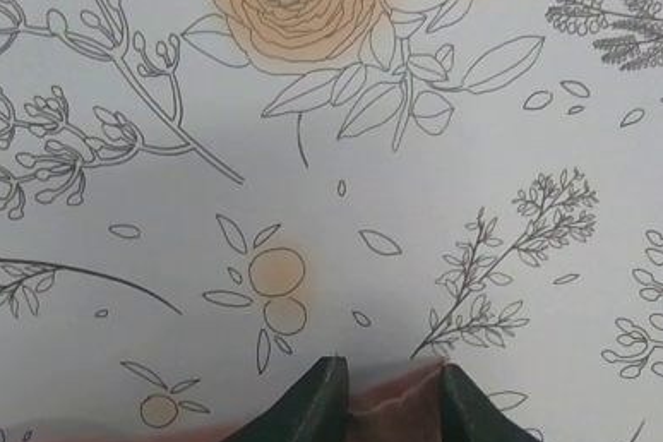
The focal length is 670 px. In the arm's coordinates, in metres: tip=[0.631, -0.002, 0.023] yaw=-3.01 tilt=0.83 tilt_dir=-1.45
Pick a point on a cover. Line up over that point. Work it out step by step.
Cover: at (545, 83)
Going straight down, the gripper lands at: (388, 372)
Offset right in the image ≈ 0.034 m
Offset up in the image ≈ 0.065 m
Image right, in the arm's axes = (cos(yaw), sin(yaw)) = (cos(-3.01), sin(-3.01)) = (-0.991, -0.131)
Image up, in the arm's axes = (-sin(yaw), cos(yaw)) = (0.131, -0.991)
Move = offset right × image right + offset up × image up = 0.034 × (-0.991, -0.131) + 0.065 × (0.131, -0.991) = (-0.025, -0.069) m
Target = tip + move = (0.631, -0.002) + (-0.025, -0.069) = (0.606, -0.071) m
Distance to move = √((-0.025)² + (-0.069)²) = 0.073 m
Already lined up (within 0.02 m)? 0.073 ≥ 0.02, so no
